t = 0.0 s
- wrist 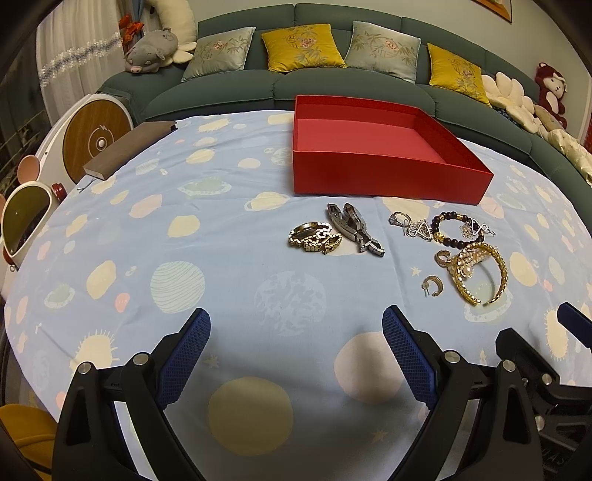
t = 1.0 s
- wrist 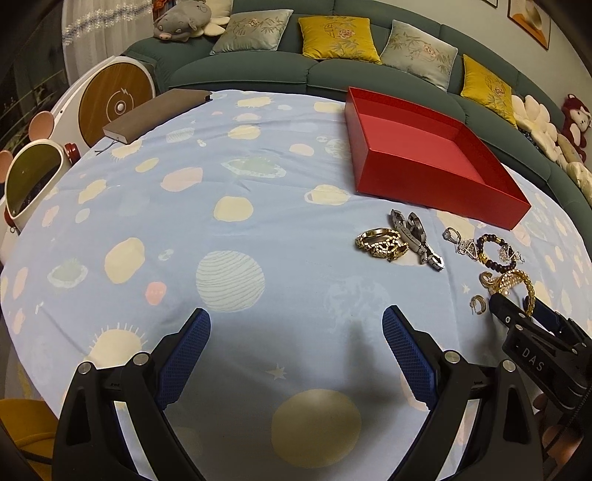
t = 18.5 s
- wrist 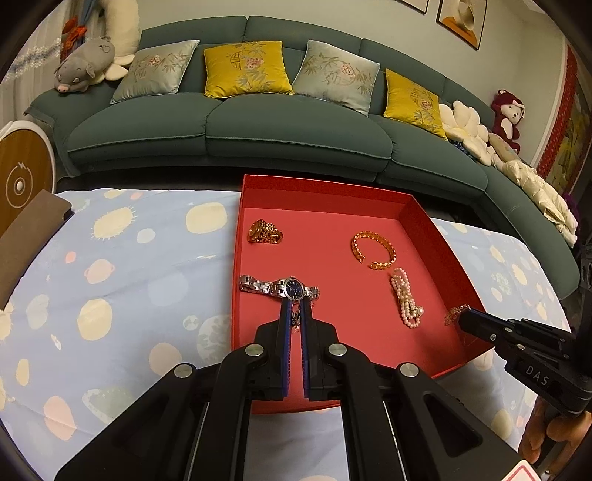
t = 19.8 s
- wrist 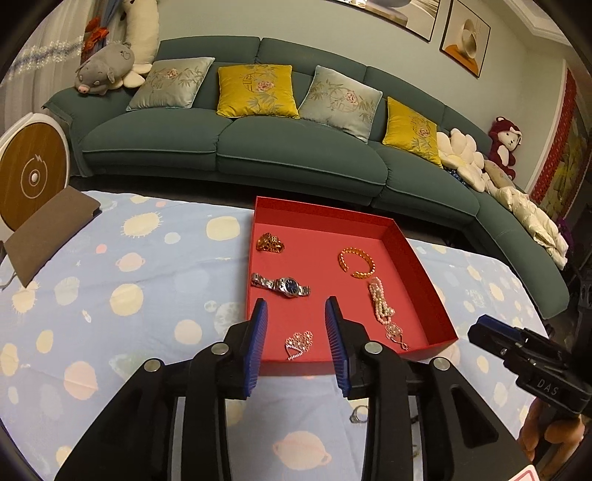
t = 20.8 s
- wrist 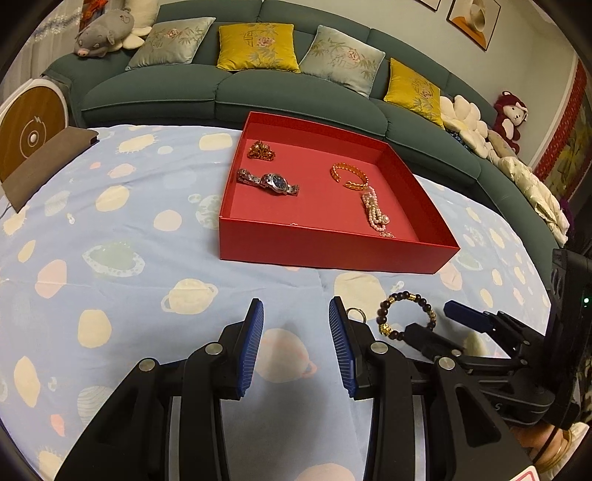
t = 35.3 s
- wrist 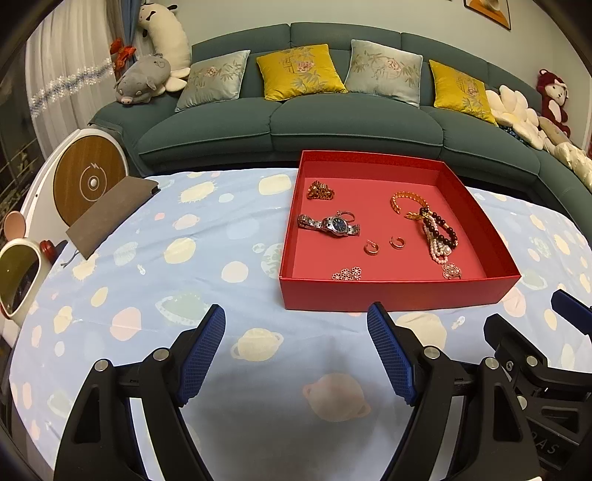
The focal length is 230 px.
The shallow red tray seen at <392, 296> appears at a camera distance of 17.4 centimeters.
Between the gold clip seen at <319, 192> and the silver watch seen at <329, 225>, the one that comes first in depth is the silver watch.
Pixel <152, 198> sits 36.7 centimeters from the camera.
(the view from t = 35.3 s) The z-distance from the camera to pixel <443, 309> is 18.9 centimeters.
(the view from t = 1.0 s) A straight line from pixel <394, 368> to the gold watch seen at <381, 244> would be 9.1 centimeters long.
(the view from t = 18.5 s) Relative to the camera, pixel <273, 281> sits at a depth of 21.9 centimeters.
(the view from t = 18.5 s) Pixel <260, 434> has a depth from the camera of 12.3 centimeters.
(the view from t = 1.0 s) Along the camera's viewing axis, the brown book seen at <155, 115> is 30.8 centimeters out.
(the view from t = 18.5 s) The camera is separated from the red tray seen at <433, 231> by 25.9 centimeters.
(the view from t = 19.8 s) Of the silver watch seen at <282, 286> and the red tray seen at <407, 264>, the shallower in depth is the silver watch.
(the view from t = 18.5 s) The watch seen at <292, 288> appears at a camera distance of 20.2 centimeters.
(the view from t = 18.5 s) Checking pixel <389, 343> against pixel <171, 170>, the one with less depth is pixel <389, 343>.
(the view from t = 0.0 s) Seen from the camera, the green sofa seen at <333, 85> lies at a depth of 75.7 centimeters.
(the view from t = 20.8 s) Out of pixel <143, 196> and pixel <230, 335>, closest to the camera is pixel <230, 335>.
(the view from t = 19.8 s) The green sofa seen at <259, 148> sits 78.1 centimeters from the camera.
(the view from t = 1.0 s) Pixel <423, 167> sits 17.6 centimeters from the camera.
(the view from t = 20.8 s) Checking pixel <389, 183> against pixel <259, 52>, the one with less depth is pixel <389, 183>.
